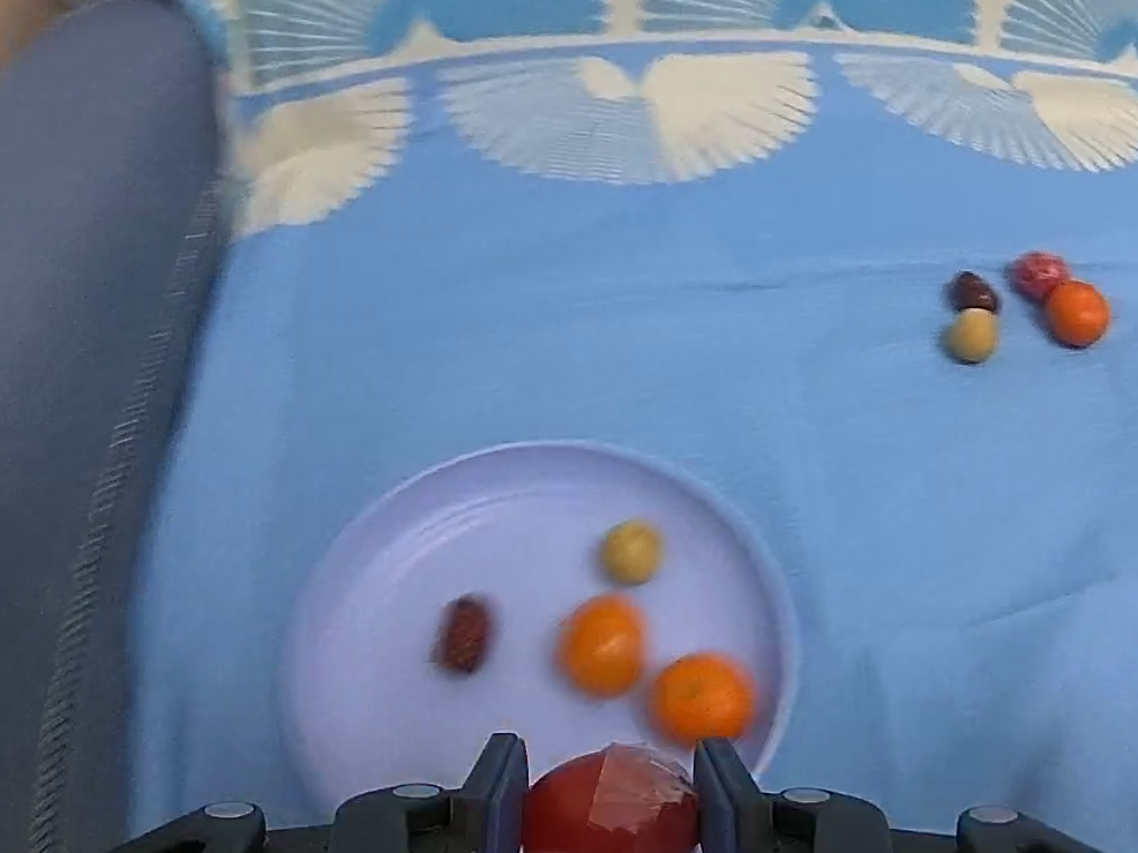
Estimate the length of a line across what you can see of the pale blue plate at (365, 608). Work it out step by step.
Physical span ≈ 20.1 cm
Edge pixels: (288, 643), (776, 587)
Span in pixels = sqrt((776 - 288)^2 + (643 - 587)^2) = 491 px
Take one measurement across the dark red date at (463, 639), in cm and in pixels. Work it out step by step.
Physical span ≈ 3.3 cm
Edge pixels: (450, 673), (480, 597)
Span in pixels = sqrt((480 - 450)^2 + (673 - 597)^2) = 82 px
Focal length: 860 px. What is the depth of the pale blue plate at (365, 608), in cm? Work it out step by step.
Depth = focal length * physical span / span in pixels = 860 * 20.1 / 491 = 35.2 cm
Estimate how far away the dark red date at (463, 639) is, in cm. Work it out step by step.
Depth = focal length * physical span / span in pixels = 860 * 3.3 / 82 = 34.6 cm
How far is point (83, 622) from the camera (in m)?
0.328
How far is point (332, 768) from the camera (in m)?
0.314
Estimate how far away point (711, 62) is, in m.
0.578
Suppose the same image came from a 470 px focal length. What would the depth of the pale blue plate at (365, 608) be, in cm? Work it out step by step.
Depth = focal length * physical span / span in pixels = 470 * 20.1 / 491 = 19.2 cm
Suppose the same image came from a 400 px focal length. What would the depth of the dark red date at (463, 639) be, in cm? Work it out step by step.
Depth = focal length * physical span / span in pixels = 400 * 3.3 / 82 = 16.1 cm
